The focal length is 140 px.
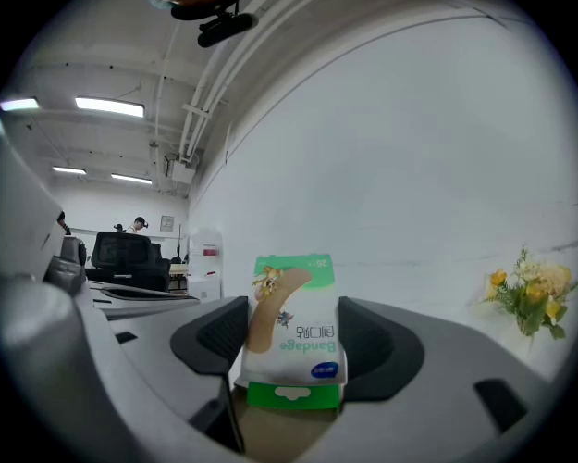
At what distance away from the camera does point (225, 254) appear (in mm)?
1164

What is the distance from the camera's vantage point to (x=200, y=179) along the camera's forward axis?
2.86m

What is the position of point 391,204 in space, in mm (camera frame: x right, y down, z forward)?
(280, -75, 328)

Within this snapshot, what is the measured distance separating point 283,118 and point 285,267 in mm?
966

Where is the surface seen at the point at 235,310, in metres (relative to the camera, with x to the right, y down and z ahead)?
(-0.032, 0.047, 0.075)

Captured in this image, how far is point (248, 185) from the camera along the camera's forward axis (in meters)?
0.95

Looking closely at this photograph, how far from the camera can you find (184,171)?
2.60 m

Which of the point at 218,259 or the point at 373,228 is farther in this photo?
the point at 218,259

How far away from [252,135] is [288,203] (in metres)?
0.83

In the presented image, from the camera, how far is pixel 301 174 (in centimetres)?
57.9

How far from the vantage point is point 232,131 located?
4.941 ft

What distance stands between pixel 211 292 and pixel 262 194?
1001mm

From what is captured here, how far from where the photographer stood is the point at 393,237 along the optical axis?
12.59 inches

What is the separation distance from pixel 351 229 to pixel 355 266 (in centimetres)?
11.3

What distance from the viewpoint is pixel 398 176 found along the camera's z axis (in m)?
0.31

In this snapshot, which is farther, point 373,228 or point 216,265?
point 216,265

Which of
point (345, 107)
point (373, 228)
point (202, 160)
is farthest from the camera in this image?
point (202, 160)

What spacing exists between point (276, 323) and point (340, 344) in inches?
1.80

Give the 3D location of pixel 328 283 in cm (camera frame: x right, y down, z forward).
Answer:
(2.9, 3.8, 9.6)

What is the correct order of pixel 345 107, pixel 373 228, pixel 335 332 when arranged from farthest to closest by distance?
pixel 345 107, pixel 373 228, pixel 335 332

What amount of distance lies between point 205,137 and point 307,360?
365.2 centimetres

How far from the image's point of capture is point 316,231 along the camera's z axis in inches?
19.81
